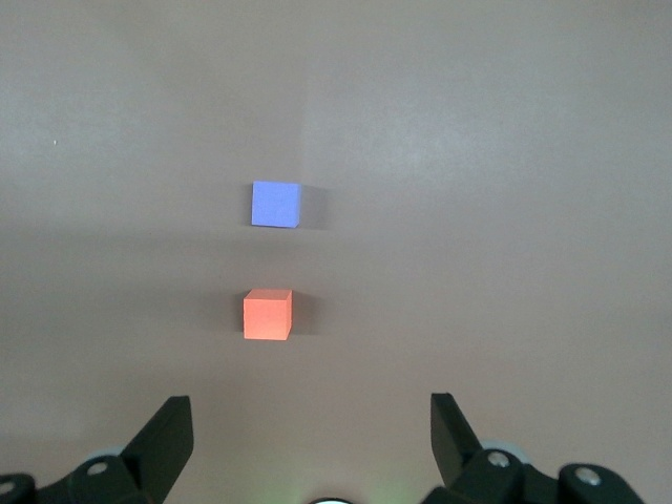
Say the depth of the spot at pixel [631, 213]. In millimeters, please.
605
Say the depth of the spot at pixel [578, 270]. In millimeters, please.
622
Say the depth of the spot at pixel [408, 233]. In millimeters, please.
617
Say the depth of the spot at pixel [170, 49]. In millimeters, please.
579
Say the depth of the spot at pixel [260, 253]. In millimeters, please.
628
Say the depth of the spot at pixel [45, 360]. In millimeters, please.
665
